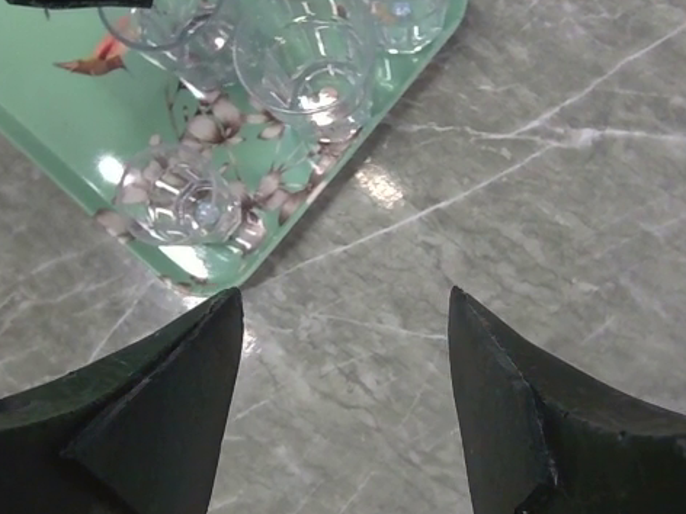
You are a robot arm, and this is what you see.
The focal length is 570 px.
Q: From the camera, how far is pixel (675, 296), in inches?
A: 14.4 inches from the camera.
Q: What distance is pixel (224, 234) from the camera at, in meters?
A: Approximately 0.414 meters.
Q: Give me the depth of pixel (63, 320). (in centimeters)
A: Approximately 43.2 centimeters.
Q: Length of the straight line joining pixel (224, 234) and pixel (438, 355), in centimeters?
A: roughly 17.3 centimeters
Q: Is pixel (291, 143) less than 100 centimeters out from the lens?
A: yes
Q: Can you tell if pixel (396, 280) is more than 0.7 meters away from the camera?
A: no
